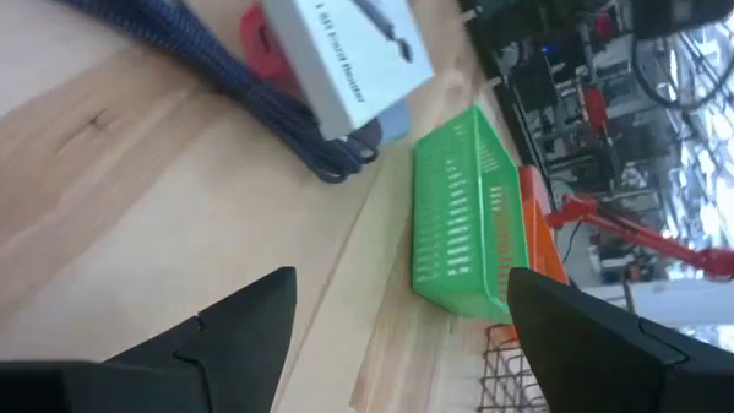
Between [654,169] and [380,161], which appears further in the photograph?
[654,169]

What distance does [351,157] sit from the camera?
210 mm

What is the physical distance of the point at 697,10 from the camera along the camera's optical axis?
29.1 centimetres

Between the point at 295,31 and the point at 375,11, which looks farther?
the point at 375,11

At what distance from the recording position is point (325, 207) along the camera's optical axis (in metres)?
0.214

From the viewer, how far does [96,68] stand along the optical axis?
0.426ft

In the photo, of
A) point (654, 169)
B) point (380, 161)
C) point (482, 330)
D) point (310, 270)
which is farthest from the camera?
point (654, 169)

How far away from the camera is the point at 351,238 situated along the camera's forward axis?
228 mm

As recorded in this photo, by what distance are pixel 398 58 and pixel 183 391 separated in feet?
0.622

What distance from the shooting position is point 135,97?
0.139 m

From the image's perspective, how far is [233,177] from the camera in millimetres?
167

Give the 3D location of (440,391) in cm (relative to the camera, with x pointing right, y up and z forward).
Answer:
(5.2, -13.1, 27.8)

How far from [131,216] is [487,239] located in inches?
10.77

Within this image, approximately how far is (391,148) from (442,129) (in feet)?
0.152

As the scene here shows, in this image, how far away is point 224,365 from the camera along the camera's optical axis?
6.5 cm

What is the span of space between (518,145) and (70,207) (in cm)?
67.2

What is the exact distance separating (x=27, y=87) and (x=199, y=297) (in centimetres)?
8.1

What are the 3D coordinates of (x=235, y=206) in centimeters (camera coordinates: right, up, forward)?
(-5.5, 0.0, 16.5)

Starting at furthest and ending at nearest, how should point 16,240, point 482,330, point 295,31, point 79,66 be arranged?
1. point 482,330
2. point 295,31
3. point 79,66
4. point 16,240

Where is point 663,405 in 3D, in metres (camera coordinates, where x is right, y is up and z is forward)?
(0.044, -0.029, 0.057)

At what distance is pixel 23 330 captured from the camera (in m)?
0.100

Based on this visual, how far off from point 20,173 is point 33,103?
0.021 meters

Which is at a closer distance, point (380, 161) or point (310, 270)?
point (310, 270)
